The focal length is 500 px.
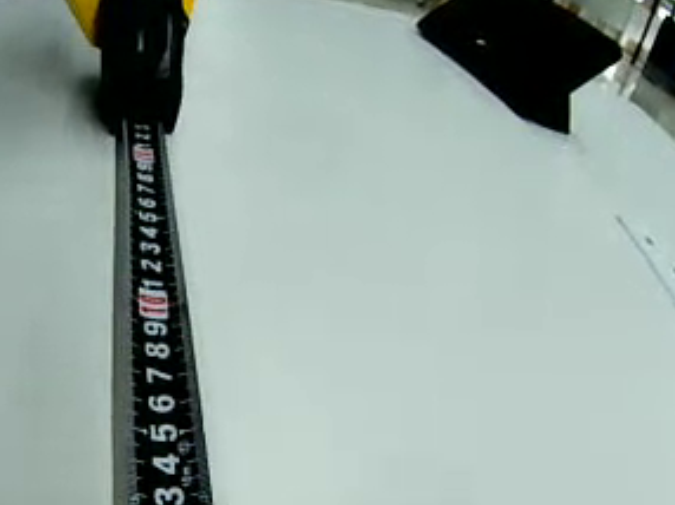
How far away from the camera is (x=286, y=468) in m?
0.15

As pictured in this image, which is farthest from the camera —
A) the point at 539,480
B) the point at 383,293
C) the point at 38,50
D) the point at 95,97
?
the point at 38,50

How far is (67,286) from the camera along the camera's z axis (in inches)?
6.71

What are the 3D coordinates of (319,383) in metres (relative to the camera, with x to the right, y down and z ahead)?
(-0.005, 0.046, 0.174)

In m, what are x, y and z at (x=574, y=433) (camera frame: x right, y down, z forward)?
(0.113, 0.073, 0.199)

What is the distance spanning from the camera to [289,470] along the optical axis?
147 mm

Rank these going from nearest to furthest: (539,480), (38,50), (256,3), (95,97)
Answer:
(539,480)
(95,97)
(38,50)
(256,3)

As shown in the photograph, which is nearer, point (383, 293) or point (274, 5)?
point (383, 293)

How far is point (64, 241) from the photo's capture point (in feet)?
0.61

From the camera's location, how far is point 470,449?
0.573 ft

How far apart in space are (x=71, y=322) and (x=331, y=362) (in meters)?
0.10

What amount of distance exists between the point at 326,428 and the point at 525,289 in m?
0.15

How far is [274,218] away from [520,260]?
5.61 inches

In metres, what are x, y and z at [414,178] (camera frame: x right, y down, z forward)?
(0.048, -0.045, 0.301)

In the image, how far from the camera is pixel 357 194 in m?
0.27

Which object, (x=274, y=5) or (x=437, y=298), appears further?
(x=274, y=5)

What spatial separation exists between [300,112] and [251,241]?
0.14 meters

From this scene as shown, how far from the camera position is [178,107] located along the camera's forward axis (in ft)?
0.85

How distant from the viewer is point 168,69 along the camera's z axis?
0.24m

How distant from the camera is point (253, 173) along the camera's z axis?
0.839ft

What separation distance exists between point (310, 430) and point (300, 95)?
25.1cm

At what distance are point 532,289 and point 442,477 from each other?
133mm

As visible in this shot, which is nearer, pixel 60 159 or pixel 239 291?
pixel 239 291
